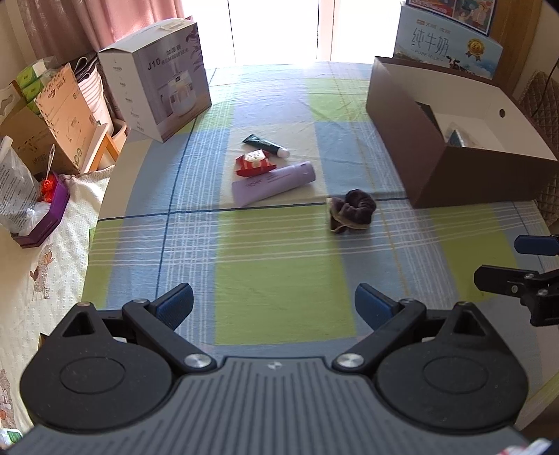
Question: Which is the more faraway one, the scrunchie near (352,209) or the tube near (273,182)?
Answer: Looks like the tube.

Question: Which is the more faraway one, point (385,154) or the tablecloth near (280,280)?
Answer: Looks like point (385,154).

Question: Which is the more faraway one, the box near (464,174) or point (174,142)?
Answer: Looks like point (174,142).

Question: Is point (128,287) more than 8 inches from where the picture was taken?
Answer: Yes.

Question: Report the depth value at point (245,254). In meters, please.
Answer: Point (245,254) sits about 0.304 meters away.

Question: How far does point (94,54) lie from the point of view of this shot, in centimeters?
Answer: The depth is 93.4 centimeters.

